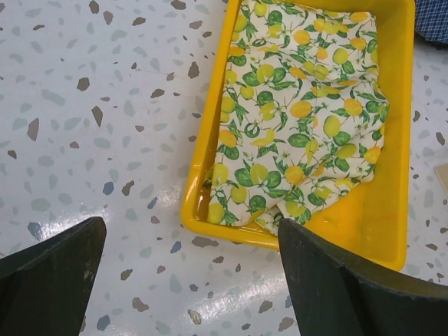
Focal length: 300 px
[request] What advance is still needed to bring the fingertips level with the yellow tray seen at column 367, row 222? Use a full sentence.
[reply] The approach depth from the fingertips to the yellow tray seen at column 367, row 222 is about 12.1 centimeters.
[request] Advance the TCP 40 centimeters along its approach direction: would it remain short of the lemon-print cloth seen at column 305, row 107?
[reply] no
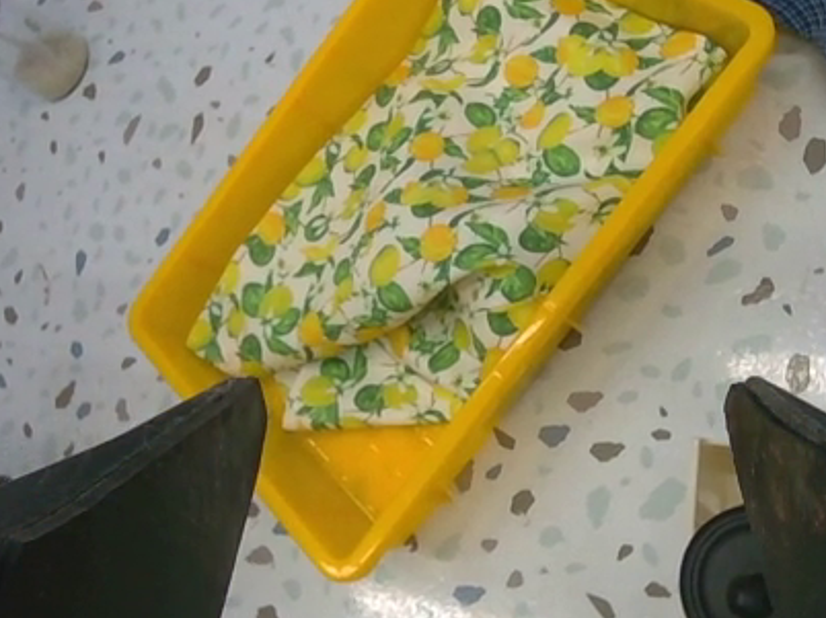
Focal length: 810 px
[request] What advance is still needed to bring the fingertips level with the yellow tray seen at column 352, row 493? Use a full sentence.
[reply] The approach depth from the fingertips to the yellow tray seen at column 352, row 493 is about 14.0 centimeters.
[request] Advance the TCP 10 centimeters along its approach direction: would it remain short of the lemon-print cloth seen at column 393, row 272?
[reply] yes
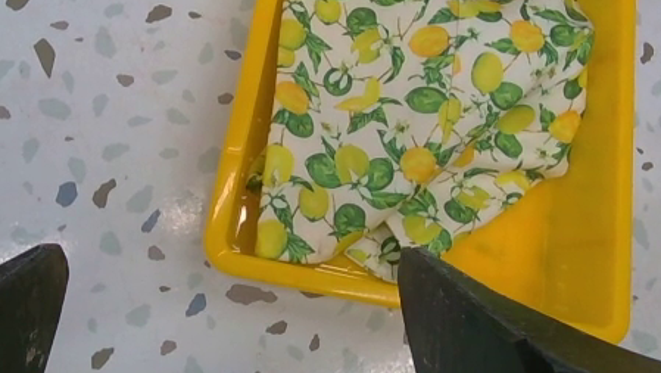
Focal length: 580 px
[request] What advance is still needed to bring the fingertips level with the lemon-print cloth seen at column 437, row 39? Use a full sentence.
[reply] The approach depth from the fingertips to the lemon-print cloth seen at column 437, row 39 is about 20.9 centimeters.
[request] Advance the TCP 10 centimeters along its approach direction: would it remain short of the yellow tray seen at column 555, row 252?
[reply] yes
